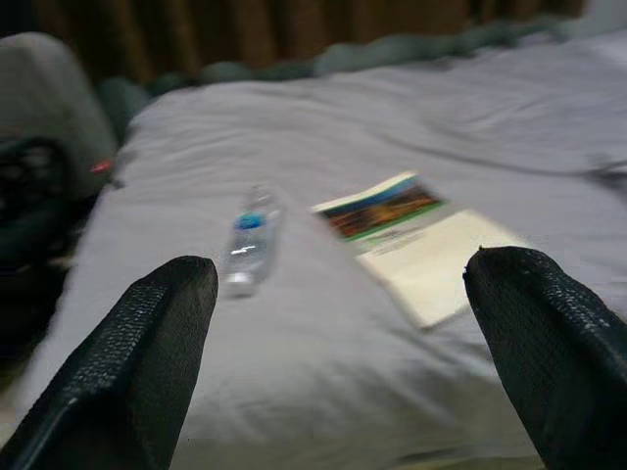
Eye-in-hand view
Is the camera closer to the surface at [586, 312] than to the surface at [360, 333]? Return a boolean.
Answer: true
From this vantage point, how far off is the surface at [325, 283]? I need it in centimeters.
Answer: 51.7 cm
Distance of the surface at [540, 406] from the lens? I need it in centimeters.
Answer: 7.2 cm
